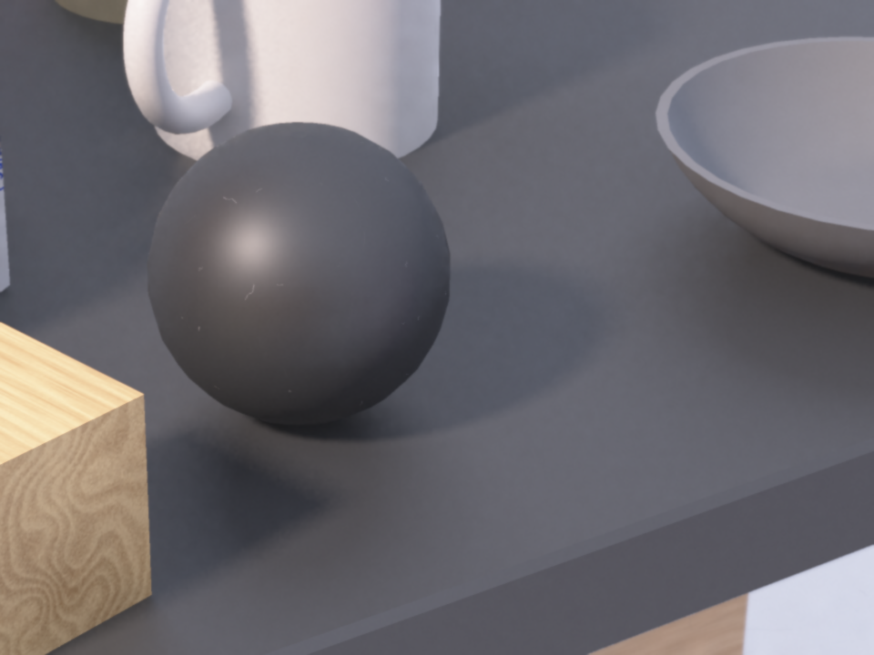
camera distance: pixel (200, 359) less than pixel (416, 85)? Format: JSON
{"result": true}

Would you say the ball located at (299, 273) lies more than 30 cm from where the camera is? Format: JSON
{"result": true}

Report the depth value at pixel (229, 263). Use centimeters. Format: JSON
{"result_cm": 54.1}

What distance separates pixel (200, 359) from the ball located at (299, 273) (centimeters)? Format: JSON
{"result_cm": 3.2}

